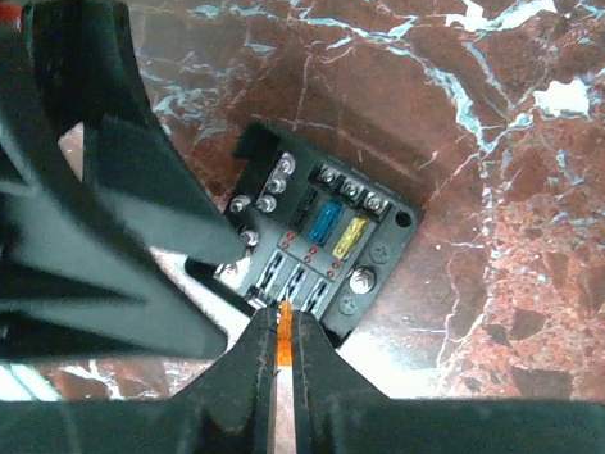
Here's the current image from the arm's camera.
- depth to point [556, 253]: 22 cm
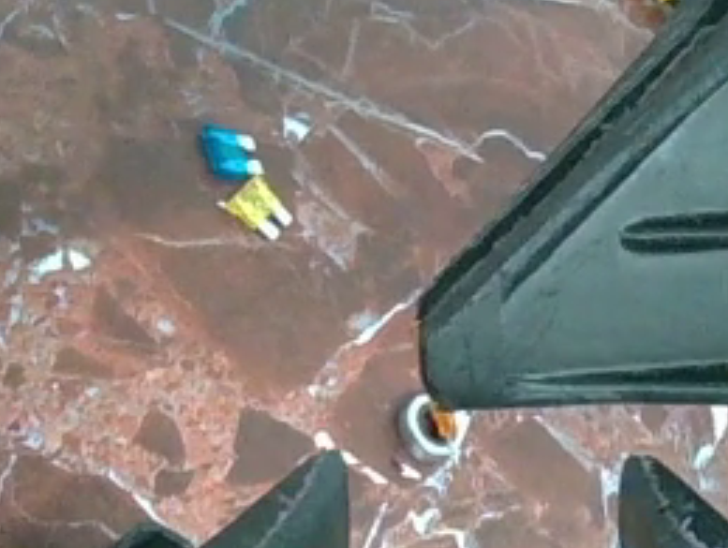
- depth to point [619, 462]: 41 cm
